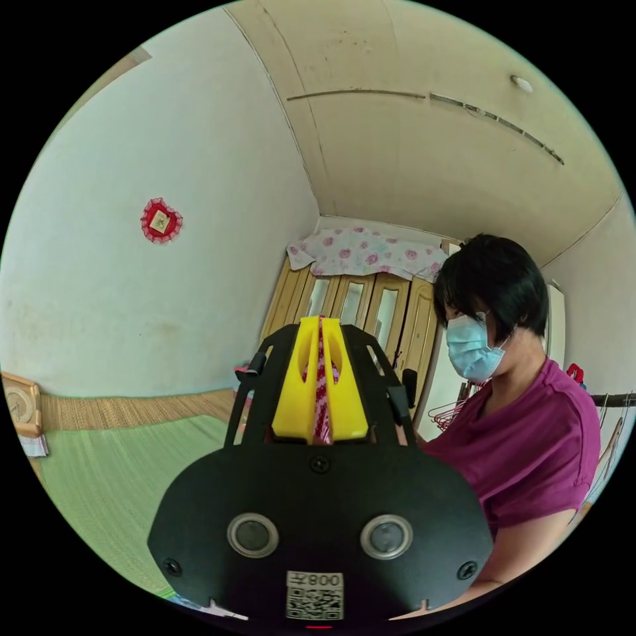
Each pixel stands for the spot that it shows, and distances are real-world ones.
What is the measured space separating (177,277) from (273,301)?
5.605ft

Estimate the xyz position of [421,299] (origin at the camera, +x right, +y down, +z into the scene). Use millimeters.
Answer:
(1461, -378, 2495)

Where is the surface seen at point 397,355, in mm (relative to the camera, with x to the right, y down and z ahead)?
(1052, 422, 2425)

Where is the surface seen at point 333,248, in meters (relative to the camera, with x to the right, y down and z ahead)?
(0.195, -1.254, 2.919)

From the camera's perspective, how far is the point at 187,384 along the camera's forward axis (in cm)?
168.8

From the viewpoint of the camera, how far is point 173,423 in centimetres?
111.8

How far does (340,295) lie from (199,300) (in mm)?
1973

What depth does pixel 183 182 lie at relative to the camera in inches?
40.46

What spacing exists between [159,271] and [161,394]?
3.878 feet

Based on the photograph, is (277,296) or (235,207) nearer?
(235,207)

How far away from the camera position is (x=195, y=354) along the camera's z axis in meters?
1.756

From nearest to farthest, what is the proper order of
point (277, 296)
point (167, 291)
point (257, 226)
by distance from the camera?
1. point (167, 291)
2. point (257, 226)
3. point (277, 296)

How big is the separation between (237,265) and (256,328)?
1068 mm

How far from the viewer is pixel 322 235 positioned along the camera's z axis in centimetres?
308.1

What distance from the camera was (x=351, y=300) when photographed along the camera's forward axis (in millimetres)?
2846

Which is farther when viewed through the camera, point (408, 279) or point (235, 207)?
point (408, 279)

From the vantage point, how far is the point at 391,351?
244.4cm

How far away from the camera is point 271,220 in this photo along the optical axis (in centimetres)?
236.9

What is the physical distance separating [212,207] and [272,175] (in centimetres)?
111.2

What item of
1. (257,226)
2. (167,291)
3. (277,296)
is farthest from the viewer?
(277,296)

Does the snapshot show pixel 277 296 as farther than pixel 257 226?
Yes

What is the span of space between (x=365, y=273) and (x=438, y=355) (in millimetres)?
1614

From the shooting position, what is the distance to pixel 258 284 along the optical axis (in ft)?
8.435
